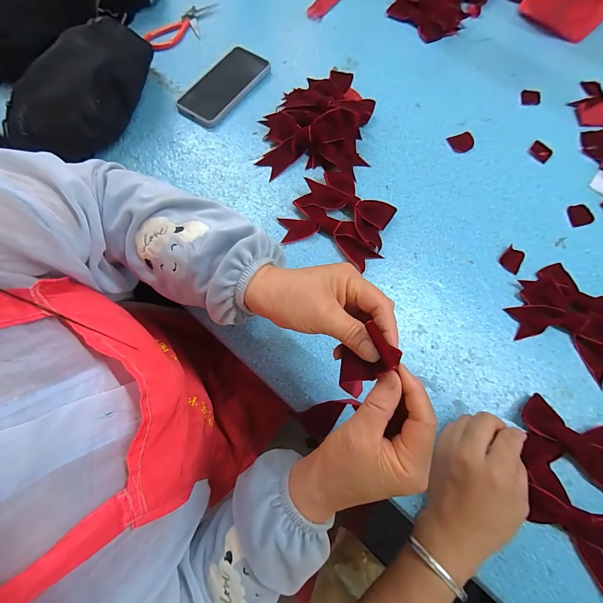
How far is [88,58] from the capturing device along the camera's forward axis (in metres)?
0.39

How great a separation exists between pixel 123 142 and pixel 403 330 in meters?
0.50

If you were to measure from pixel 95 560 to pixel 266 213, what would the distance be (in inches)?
15.02

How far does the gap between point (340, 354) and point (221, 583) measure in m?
0.22

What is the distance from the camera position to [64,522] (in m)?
0.18

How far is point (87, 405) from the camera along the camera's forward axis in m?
0.20

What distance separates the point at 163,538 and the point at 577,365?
0.48 meters

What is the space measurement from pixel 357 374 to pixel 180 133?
1.511 feet

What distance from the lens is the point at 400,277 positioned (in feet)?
1.29

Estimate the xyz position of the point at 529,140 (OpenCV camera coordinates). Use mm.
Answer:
(365, -259, 469)

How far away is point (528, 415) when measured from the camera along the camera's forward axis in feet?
1.09

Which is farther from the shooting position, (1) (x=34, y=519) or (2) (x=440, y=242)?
(2) (x=440, y=242)

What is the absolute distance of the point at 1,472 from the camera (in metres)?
0.16

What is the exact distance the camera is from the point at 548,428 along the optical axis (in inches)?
12.91

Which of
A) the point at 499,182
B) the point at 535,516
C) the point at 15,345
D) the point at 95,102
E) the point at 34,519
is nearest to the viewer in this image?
the point at 34,519

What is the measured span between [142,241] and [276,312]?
0.470 feet

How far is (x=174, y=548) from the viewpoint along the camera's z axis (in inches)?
9.76

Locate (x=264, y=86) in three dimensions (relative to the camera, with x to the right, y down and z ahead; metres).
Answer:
(-0.062, -0.364, 0.496)

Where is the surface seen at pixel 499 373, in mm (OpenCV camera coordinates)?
(240, 87, 355)

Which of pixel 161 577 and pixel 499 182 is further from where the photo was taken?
pixel 499 182

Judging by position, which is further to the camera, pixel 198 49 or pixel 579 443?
pixel 198 49

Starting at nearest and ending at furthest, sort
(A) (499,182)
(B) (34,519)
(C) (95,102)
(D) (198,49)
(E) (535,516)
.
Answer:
(B) (34,519) → (E) (535,516) → (C) (95,102) → (A) (499,182) → (D) (198,49)

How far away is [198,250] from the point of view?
248 millimetres
